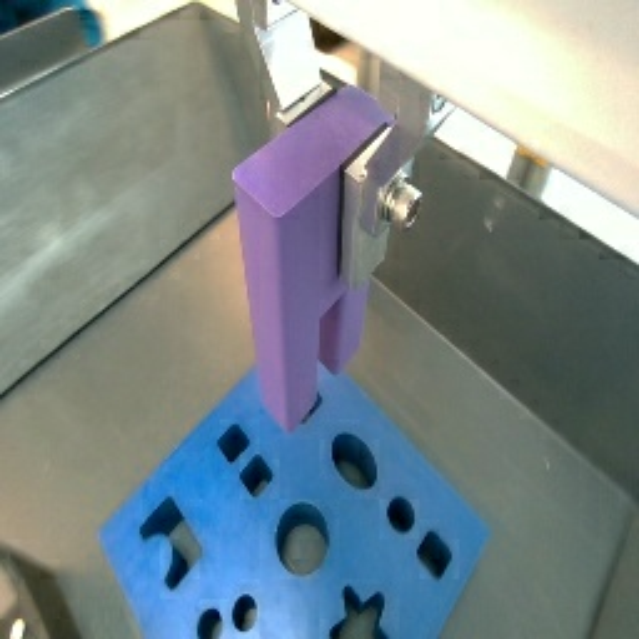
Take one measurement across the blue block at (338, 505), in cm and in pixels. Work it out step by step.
Physical span ~ 28.8 cm
Edge pixels: (123, 505), (465, 505)
Span in pixels = 465 - 123 = 342 px
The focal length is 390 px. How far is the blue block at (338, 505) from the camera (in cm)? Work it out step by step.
Distance = focal length * physical span / span in pixels = 390 * 28.8 / 342 = 32.8 cm
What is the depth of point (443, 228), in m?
0.418
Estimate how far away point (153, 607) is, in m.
0.292
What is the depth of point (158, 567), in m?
0.305
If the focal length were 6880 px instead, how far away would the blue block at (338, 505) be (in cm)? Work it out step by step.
Distance = focal length * physical span / span in pixels = 6880 * 28.8 / 342 = 579.4 cm
